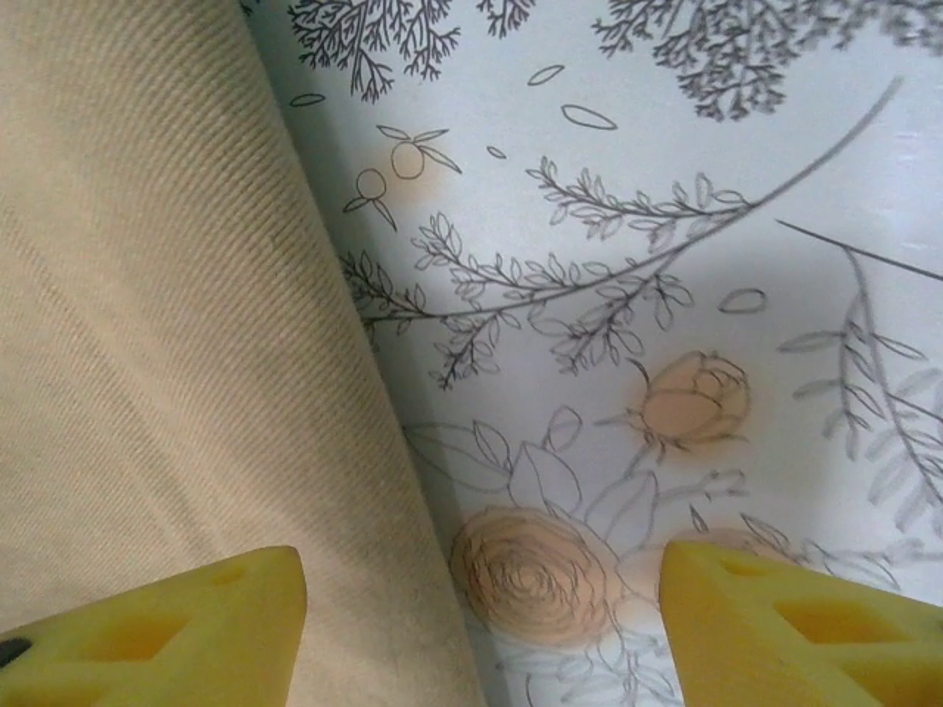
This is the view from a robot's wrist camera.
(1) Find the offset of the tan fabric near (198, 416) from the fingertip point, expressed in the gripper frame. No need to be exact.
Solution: 6 cm to the left, 1 cm up, 3 cm forward
